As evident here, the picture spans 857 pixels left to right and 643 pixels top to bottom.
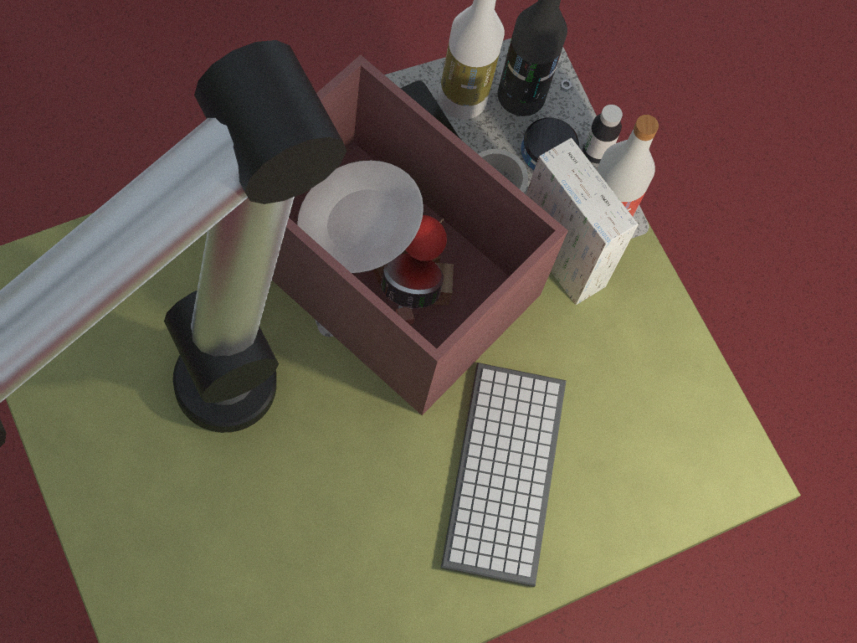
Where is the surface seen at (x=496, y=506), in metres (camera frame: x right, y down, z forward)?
(0.094, 0.253, 1.987)

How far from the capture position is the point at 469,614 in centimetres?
194.5

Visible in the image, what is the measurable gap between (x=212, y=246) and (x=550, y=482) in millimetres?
654

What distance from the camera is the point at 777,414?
110.57 inches

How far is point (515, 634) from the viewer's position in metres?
2.602

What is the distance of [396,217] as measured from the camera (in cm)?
202.7

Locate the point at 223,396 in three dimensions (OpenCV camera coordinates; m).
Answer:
(-0.267, 0.097, 1.882)

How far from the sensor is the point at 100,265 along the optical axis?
1.383 m

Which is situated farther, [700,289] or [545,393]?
[700,289]

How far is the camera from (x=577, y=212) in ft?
6.419

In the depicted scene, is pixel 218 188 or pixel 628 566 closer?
pixel 218 188

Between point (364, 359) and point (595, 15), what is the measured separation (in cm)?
135.7

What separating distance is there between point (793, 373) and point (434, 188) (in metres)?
1.067

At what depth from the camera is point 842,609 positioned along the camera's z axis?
2675mm

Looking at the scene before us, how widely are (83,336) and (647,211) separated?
52.16 inches

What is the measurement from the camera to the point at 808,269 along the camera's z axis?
2.934 meters
